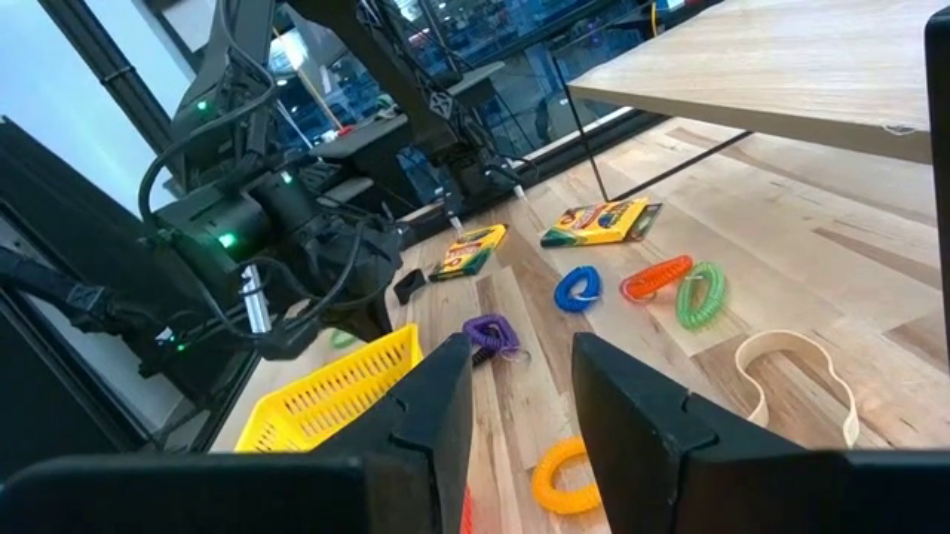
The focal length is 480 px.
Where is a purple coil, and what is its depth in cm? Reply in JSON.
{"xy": [490, 331], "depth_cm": 42.2}
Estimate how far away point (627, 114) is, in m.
0.767
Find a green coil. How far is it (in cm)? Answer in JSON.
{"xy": [698, 316], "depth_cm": 32.7}
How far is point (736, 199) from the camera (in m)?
0.441
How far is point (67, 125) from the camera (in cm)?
251.2
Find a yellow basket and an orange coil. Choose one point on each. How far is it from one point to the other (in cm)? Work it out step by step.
Yellow basket: pixel (299, 416), depth ≈ 40.5 cm
Orange coil: pixel (639, 287), depth ≈ 38.3 cm
Gap in the image plane ≈ 30.2 cm
Depth gap = 40.5 − 38.3 = 2.2 cm
Distance = √(gap in the image plane² + depth gap²) = √(30.2² + 2.2²) = 30.3 cm
